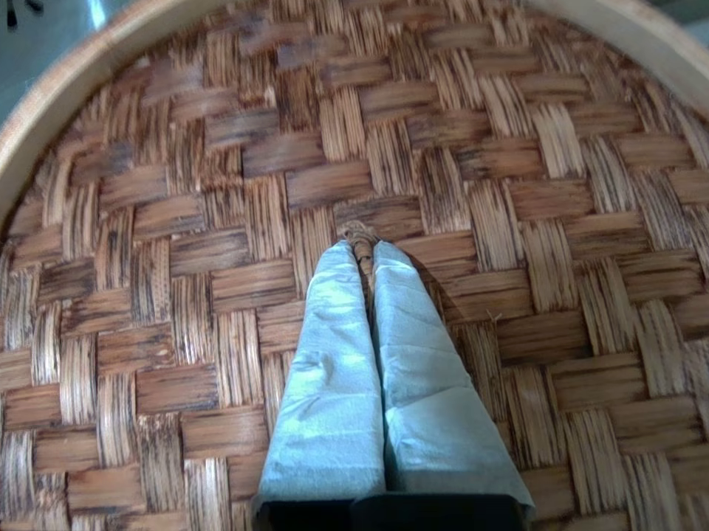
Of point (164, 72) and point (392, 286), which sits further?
point (164, 72)

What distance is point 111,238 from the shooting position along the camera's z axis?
0.15 m

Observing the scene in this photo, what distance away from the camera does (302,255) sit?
0.458 feet

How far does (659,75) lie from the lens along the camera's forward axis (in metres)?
0.15

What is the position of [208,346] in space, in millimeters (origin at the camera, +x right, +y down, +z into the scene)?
(-42, 23, 136)

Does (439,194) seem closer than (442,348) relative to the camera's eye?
No

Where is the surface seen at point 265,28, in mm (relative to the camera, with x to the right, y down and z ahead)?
(-32, -84, 167)

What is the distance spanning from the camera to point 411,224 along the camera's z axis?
0.14 meters

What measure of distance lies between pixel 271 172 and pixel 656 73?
0.409 ft

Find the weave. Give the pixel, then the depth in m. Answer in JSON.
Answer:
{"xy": [181, 243], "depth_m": 0.144}

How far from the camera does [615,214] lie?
141 millimetres

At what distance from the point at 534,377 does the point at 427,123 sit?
80mm

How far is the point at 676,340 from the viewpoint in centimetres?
13.3

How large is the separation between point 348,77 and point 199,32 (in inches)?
2.43

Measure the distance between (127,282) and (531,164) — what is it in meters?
0.13

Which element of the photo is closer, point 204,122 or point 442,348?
point 442,348

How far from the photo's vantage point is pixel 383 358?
0.320ft

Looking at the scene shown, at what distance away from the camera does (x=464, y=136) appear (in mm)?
148
